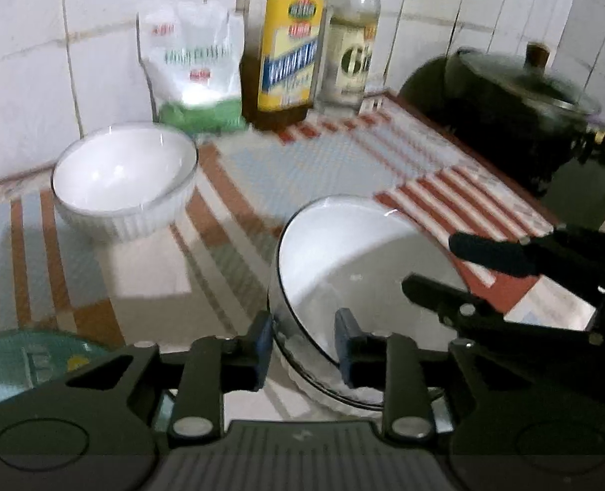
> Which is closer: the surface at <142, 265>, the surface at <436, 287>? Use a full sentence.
In the depth comparison of the surface at <142, 265> and the surface at <436, 287>, the closer one is the surface at <436, 287>.
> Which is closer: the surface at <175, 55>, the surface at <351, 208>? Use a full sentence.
In the depth comparison of the surface at <175, 55> and the surface at <351, 208>, the closer one is the surface at <351, 208>.
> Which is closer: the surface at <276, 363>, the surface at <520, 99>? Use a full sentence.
In the depth comparison of the surface at <276, 363> and the surface at <520, 99>, the closer one is the surface at <276, 363>.
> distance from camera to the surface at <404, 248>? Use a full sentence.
The camera sees the surface at <404, 248> at a depth of 20.9 cm.
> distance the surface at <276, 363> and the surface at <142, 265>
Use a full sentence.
The surface at <142, 265> lies at a distance from the surface at <276, 363> of about 12.5 cm.
